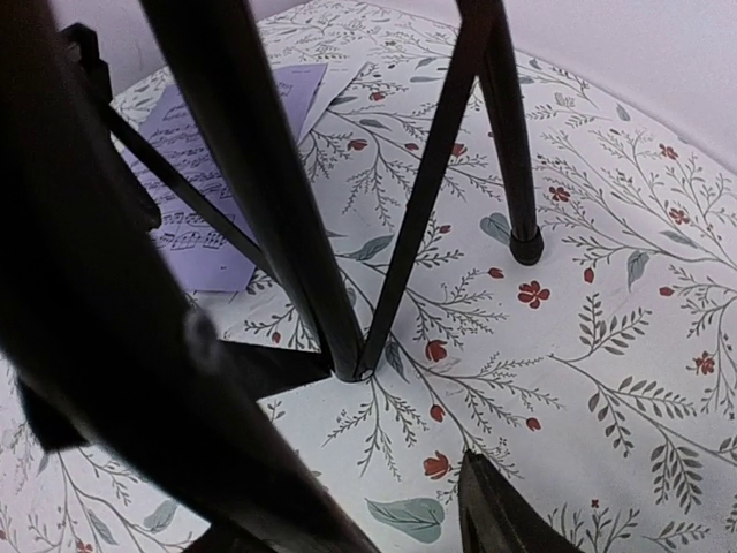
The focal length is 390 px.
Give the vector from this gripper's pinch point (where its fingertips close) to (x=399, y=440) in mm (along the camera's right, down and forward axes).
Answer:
(12, 21, 70)

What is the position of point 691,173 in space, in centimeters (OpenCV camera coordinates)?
(25.0, -7.8, 22.7)

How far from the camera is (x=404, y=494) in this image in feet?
0.487

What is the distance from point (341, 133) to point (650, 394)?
0.911ft

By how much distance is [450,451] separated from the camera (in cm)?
15.7

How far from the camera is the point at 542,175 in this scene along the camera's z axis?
0.243 meters

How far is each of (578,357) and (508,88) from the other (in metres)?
0.130

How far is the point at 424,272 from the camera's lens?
213 mm

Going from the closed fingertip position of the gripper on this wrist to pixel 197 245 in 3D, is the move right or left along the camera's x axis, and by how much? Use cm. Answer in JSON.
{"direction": "left", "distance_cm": 11.9}

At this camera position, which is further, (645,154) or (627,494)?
(645,154)

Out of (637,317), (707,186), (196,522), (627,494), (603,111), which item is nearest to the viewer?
(627,494)

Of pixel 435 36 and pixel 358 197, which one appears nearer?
pixel 358 197

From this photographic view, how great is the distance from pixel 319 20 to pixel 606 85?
0.405m

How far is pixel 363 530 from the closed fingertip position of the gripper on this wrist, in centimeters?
7.3

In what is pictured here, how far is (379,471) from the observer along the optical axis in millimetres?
156

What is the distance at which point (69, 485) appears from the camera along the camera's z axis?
0.528ft

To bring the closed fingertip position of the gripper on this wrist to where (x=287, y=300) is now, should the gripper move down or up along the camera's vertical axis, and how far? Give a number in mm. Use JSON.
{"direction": "up", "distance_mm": 38}

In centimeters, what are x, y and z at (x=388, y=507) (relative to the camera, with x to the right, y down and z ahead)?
(0.8, 9.9, 14.6)

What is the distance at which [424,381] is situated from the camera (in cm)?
17.7

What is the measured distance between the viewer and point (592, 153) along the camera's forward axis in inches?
9.82

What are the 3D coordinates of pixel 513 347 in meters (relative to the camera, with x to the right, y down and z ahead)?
(0.069, 0.035, 0.180)

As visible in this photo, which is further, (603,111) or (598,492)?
(603,111)

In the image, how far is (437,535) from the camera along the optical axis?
137mm

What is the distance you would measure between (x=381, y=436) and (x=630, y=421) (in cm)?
11.8

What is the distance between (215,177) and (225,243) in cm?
7.3

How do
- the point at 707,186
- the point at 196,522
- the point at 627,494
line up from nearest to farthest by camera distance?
the point at 627,494
the point at 196,522
the point at 707,186

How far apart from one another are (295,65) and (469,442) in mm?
416
